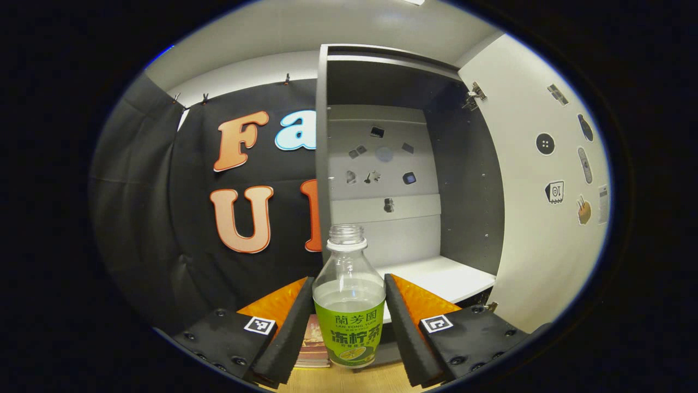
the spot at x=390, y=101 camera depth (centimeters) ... 51.3
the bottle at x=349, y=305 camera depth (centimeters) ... 10.0
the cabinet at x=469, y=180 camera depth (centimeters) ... 39.2
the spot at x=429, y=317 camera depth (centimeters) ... 6.4
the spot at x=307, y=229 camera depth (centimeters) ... 64.3
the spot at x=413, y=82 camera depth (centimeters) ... 35.4
